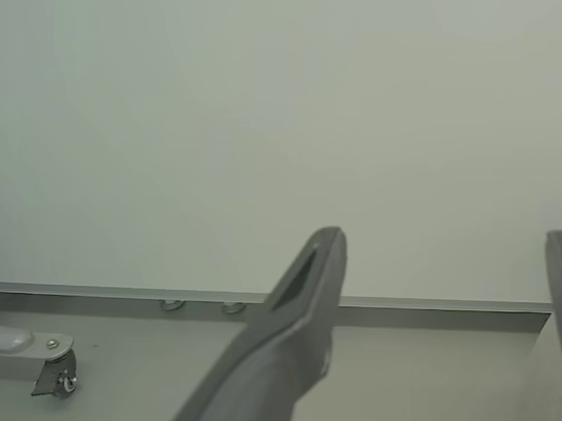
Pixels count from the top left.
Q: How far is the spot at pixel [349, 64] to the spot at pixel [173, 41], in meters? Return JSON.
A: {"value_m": 0.210}
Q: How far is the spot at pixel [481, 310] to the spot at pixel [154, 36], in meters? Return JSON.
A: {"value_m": 0.628}
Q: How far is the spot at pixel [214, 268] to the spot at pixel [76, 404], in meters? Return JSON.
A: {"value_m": 0.257}
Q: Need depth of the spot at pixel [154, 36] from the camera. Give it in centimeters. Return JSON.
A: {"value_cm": 65.7}
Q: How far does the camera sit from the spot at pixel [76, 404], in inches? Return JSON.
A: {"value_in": 31.5}
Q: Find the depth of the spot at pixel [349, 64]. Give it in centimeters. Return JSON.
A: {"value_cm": 60.6}
